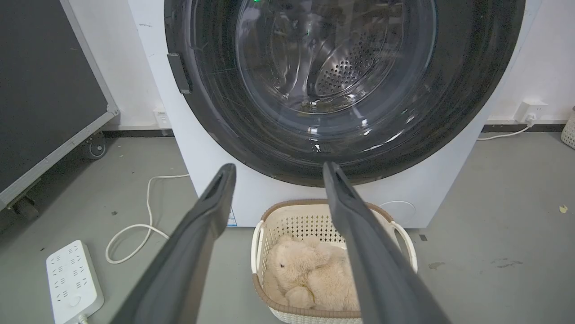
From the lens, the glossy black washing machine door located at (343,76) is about 404 millimeters away.
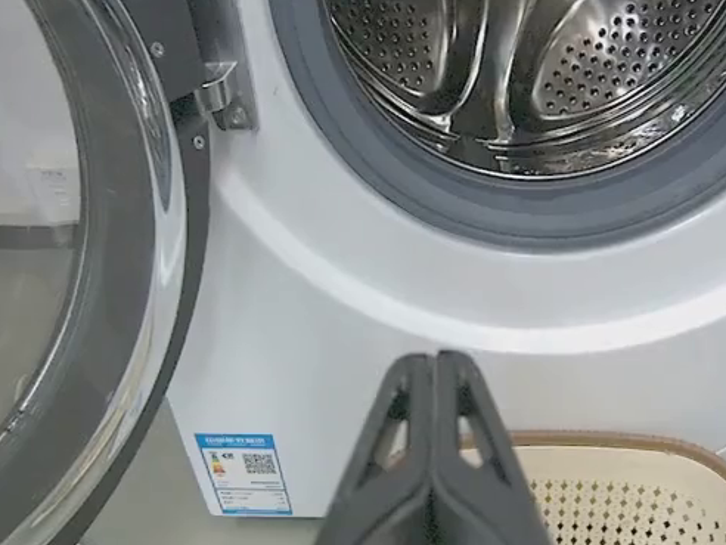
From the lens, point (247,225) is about 508 millimeters away.
